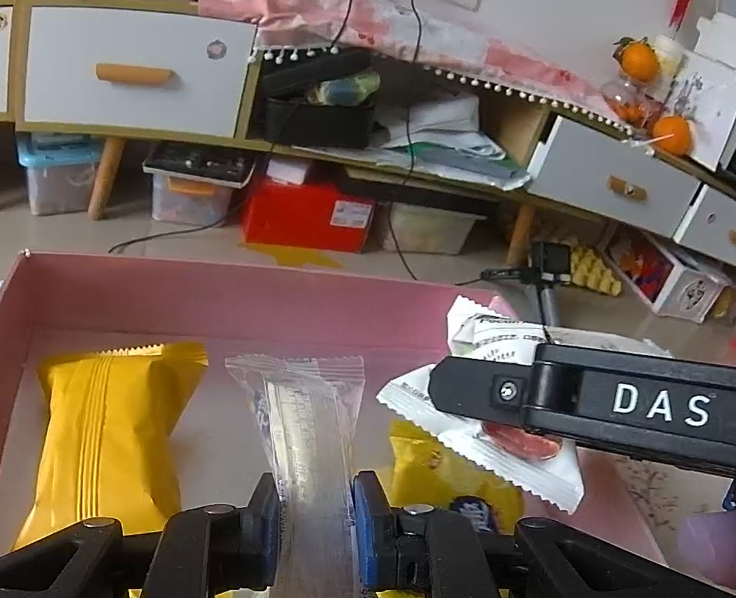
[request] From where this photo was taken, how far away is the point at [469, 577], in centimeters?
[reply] 7.4 cm.
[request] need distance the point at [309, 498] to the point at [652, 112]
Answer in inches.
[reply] 54.6 in.
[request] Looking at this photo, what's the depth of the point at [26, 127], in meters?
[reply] 0.744 m.
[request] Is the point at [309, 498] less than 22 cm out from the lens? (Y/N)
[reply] Y.
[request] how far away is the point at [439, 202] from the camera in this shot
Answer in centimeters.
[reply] 105.6 cm.
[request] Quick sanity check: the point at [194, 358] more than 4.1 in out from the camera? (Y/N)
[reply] Y.
